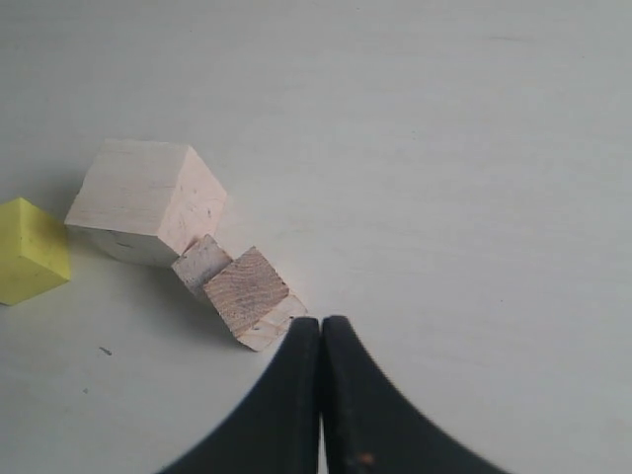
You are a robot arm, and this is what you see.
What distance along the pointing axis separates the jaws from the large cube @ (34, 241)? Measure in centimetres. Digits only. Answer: 27.9
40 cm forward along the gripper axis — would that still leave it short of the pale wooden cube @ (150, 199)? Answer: No.
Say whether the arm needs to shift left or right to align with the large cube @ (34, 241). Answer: left
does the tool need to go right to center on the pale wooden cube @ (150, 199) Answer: No.
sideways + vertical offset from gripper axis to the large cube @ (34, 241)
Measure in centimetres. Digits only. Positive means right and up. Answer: -23.2, -8.8
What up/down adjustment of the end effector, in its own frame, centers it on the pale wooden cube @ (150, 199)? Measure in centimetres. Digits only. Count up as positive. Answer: -4.0
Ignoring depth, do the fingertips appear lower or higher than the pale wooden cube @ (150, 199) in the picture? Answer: Lower.
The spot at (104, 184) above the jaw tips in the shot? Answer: Yes.
